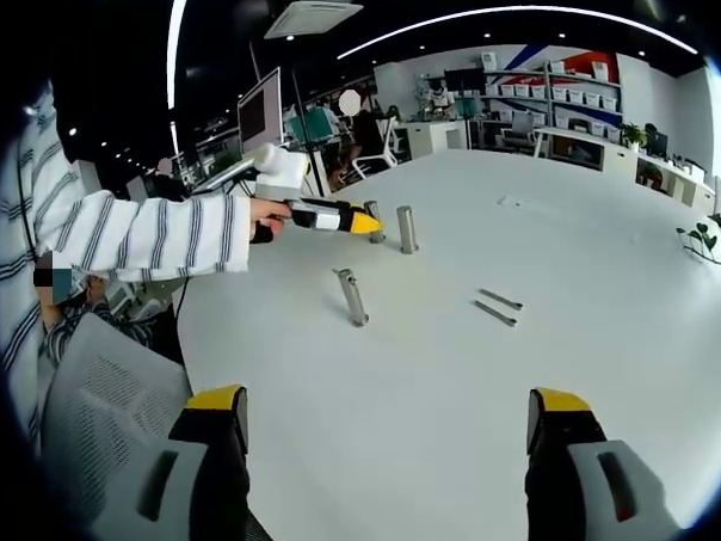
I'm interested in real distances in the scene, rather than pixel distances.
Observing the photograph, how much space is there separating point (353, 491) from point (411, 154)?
3.789 m

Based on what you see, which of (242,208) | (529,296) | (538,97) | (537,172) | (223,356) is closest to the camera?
(529,296)

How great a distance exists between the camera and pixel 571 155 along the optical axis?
305.6cm

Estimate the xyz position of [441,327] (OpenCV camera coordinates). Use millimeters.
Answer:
(77, 55, 229)

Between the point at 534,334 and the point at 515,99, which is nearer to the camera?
the point at 534,334

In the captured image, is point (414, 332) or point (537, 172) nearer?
point (414, 332)

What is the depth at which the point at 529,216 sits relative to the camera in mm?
367

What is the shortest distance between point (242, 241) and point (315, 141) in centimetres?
171.9

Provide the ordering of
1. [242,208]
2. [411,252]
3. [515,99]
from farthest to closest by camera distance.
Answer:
[515,99] → [411,252] → [242,208]

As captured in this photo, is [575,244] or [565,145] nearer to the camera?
[575,244]

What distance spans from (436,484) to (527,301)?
19.9cm

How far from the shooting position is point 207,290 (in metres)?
0.410

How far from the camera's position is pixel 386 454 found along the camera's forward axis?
14.3 centimetres

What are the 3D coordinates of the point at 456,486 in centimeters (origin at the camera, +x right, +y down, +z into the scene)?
(6.0, 13.9, 10.9)

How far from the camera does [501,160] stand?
0.727 metres

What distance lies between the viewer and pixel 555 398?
7.2 cm

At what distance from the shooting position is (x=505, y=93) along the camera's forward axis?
3.544 meters

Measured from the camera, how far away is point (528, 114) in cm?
343.0

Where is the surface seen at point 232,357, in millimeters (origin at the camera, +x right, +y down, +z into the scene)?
(-151, 100, 256)

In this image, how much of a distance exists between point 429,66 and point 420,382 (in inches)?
244.34

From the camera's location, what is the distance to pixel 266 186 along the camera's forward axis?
298 millimetres

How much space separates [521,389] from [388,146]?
7.469ft

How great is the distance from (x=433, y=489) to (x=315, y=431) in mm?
101
